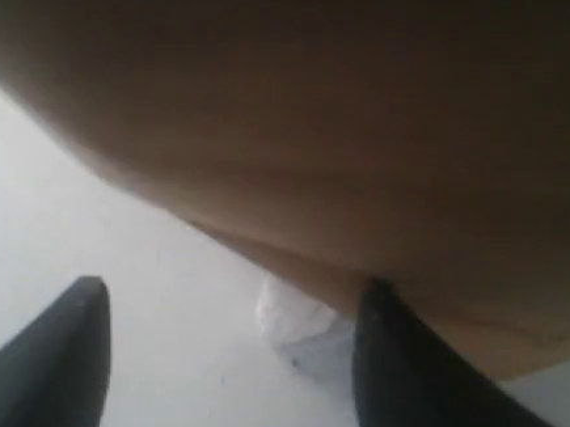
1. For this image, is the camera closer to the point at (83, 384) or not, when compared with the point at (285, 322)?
Yes.
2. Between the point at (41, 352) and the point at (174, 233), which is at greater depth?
point at (174, 233)
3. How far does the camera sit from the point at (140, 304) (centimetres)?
17.9
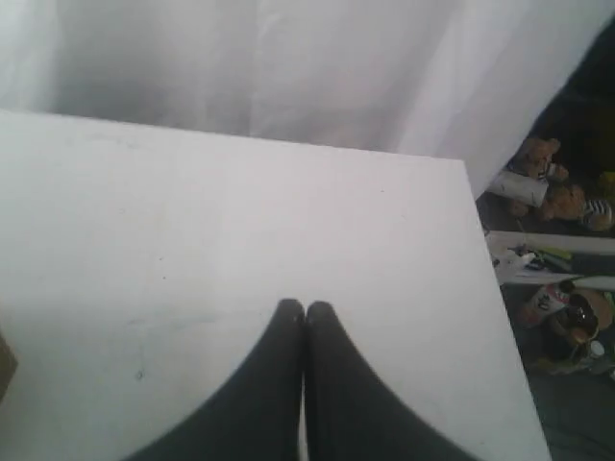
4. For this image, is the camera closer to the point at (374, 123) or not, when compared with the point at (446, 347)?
No.
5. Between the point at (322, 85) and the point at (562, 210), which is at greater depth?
point at (562, 210)
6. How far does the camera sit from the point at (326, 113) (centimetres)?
69.5
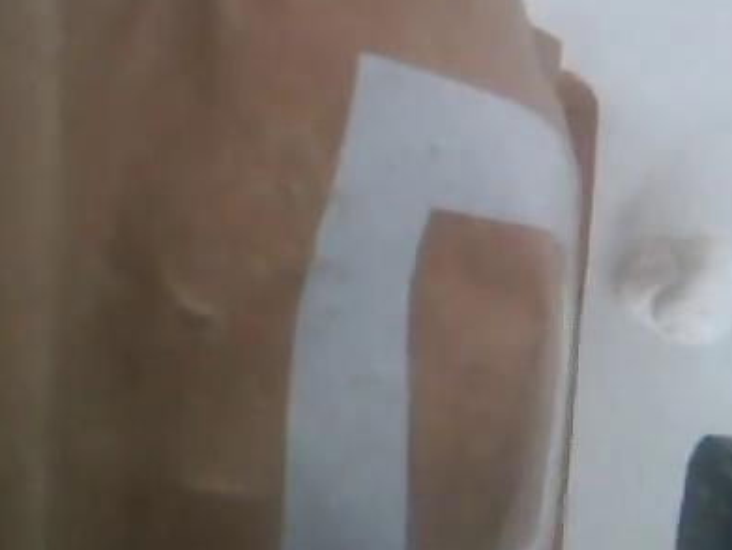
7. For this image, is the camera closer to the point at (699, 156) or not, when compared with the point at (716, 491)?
No.
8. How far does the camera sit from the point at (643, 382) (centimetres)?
18.2
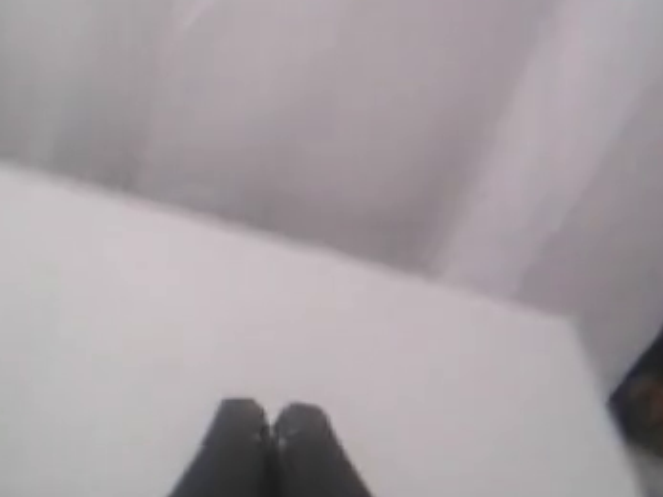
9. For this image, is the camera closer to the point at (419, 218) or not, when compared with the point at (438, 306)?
No.
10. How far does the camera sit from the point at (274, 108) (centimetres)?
64.4
